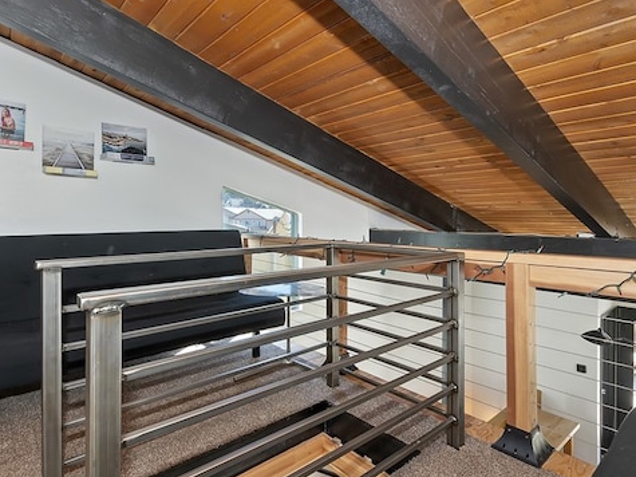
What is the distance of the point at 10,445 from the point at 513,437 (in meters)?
2.01

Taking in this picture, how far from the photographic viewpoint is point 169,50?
221cm

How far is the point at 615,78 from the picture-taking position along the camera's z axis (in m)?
1.85

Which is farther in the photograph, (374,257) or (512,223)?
(512,223)

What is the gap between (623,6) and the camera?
1.45 meters

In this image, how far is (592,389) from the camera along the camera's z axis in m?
3.79

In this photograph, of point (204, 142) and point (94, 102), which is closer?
point (94, 102)

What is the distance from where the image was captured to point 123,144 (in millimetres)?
2848

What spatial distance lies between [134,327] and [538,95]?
243 cm

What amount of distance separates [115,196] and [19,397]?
138cm

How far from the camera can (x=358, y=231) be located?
4.42 metres

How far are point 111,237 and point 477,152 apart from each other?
8.51 ft

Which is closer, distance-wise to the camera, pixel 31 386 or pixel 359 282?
pixel 31 386

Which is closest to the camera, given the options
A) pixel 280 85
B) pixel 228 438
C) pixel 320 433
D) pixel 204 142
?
pixel 228 438

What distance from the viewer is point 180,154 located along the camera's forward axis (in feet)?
10.2

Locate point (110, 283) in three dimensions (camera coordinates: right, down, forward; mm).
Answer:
(-1278, 274, 2415)

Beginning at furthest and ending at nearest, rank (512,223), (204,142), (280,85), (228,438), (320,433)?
(512,223), (204,142), (280,85), (320,433), (228,438)

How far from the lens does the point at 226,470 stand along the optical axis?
1645 mm

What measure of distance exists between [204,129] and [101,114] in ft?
2.48

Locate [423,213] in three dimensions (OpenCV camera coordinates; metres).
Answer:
(1.05, -0.25, 3.90)

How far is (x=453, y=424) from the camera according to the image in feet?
5.20

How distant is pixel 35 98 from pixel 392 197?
2.79m

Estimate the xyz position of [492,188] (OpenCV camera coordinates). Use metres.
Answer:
(1.54, -0.45, 3.46)
